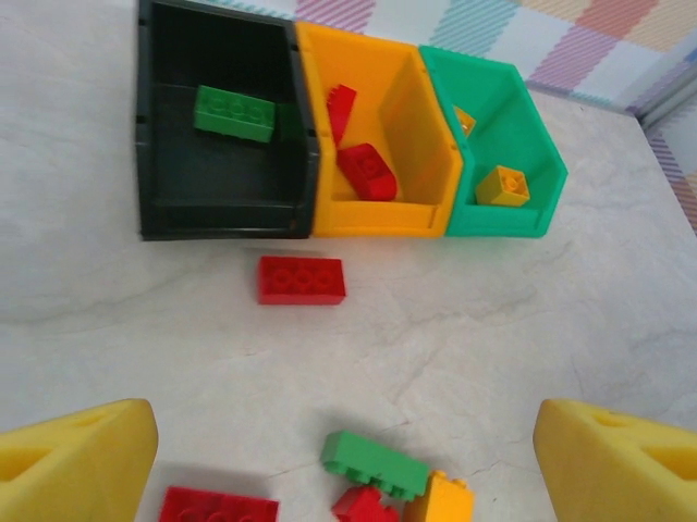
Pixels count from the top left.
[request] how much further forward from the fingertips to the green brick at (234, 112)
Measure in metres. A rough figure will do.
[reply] 0.32 metres more.
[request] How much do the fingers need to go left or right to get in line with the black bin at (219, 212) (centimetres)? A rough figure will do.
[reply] That's 8 centimetres left.
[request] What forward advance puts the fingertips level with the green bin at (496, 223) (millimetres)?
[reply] Approximately 298 millimetres.
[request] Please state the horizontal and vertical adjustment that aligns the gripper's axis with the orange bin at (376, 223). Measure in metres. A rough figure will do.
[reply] Aligning the claw with the orange bin at (376, 223) in the gripper's own frame takes 0.03 metres right and 0.05 metres down.
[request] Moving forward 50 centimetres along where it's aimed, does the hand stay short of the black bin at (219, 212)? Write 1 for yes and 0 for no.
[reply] 0
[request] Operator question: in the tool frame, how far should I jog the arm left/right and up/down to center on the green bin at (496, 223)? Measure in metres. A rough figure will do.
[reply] To line the gripper up with the green bin at (496, 223) in its own frame, it should move 0.14 metres right and 0.07 metres down.
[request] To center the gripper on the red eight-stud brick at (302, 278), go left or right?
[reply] Confirmed: left.
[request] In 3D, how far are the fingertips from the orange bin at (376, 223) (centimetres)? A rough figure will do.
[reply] Estimated at 26 centimetres.
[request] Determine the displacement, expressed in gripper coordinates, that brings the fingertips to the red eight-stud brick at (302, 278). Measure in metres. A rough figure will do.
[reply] It's 0.03 metres left, 0.08 metres down and 0.21 metres forward in the gripper's frame.
